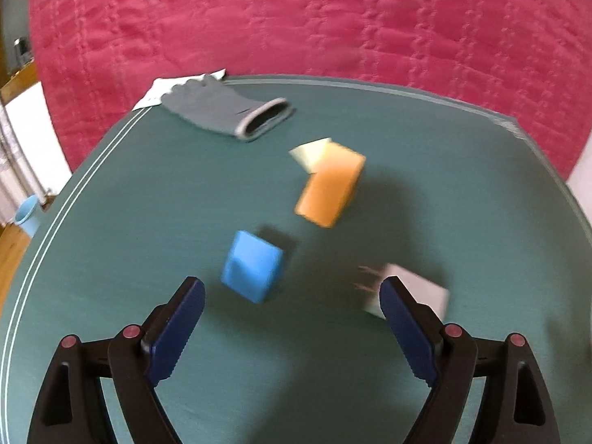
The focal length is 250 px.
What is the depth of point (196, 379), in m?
0.11
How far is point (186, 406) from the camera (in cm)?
9.8
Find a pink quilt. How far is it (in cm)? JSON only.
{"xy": [333, 4], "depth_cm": 30.8}
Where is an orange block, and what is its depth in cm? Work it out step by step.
Position in the image: (329, 187)
Edges: (313, 221), (349, 149)
Size in pixels = √((349 - 313)² + (221 - 149)²) = 80 px
Physical size ≈ 5.9 cm
Depth = focal length × physical size / size in pixels = 250 × 5.9 / 80 = 18.4 cm
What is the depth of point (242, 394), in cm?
10.7
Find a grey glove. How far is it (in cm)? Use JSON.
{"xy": [223, 108], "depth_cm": 27.8}
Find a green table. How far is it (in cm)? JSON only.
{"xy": [130, 233], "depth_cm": 17.6}
